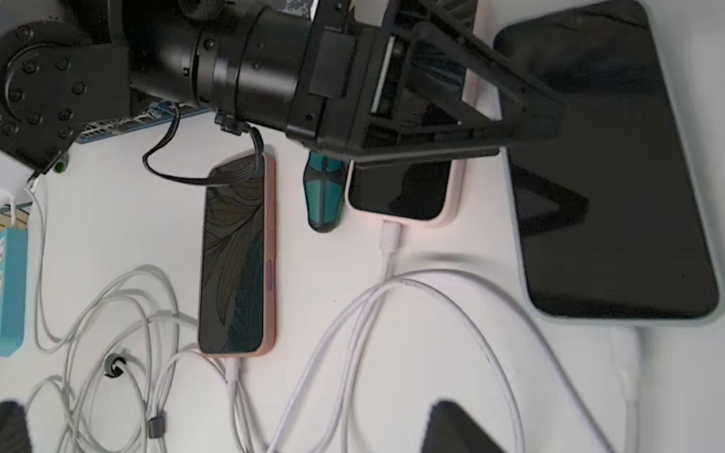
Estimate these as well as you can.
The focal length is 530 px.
(1) Camera distance of the surface at column 206, row 143 (centimetres)? Round it.
Solution: 50
(2) Under 50 centimetres from the camera, the surface at column 250, row 77? (Y/N)
Solution: Y
(3) depth from camera for the surface at column 104, row 51
(in centimetres) Round it.
Solution: 19
(4) I need to know: is the surface at column 262, row 335 nearer the camera than the surface at column 585, row 123 is? (Y/N)
Solution: N
(5) how far between the surface at column 104, row 51 and the surface at column 262, row 335
(in centimetres) Round it.
Solution: 25
